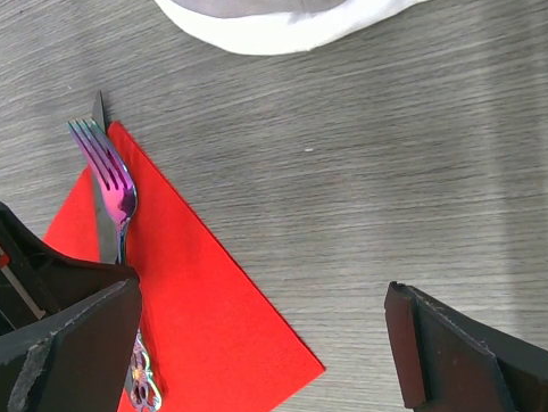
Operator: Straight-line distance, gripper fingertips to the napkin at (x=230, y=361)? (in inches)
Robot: 5.7 in
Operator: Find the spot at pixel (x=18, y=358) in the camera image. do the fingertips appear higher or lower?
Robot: higher
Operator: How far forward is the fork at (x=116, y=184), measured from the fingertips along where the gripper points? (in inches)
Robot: 4.9 in
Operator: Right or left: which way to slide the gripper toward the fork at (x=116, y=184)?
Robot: left
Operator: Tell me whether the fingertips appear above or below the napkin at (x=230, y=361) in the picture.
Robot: above
